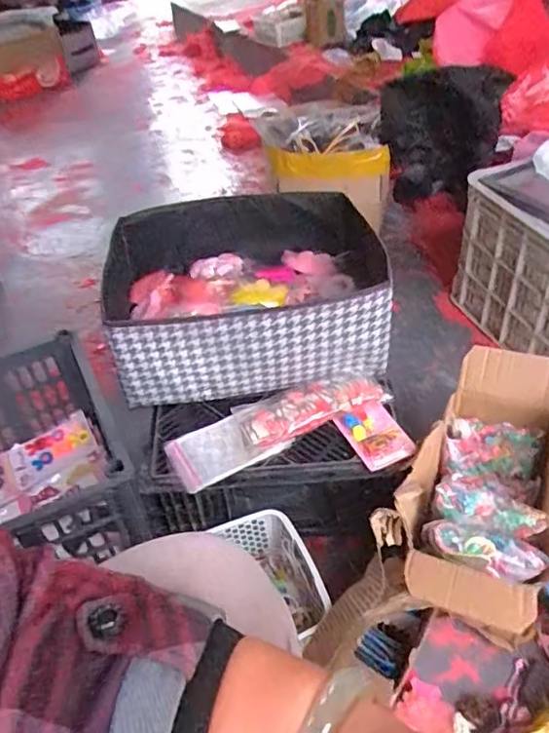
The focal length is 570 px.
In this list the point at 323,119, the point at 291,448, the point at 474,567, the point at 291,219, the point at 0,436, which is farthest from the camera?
the point at 323,119

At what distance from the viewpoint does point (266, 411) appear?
86.7 cm

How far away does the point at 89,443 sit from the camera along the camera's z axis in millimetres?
984

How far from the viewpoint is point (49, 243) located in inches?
70.83

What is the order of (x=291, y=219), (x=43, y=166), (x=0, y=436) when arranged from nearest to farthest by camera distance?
(x=0, y=436)
(x=291, y=219)
(x=43, y=166)

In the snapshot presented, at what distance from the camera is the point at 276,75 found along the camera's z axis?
2.472 metres

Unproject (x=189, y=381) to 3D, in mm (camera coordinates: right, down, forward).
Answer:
(-129, 23, 869)

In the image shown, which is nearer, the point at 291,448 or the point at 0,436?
the point at 291,448

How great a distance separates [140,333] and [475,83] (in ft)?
3.468

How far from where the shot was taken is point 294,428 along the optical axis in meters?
0.825

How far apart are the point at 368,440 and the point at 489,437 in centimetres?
19.8

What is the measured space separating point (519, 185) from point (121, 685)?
111.5 cm

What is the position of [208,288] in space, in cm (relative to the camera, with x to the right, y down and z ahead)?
(-11.2, -13.4, 98.1)

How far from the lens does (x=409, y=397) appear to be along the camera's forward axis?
116.5 cm

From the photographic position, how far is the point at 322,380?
35.54 inches

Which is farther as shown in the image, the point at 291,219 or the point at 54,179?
the point at 54,179

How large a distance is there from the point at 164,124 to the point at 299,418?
2.147 metres

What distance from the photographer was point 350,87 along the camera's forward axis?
207.4 cm

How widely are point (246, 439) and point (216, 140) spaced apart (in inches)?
65.60

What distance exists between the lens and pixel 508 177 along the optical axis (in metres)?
1.136

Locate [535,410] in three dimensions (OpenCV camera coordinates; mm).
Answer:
(390, 66, 858)

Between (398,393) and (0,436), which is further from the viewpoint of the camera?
(398,393)

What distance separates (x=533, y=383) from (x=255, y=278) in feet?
1.572
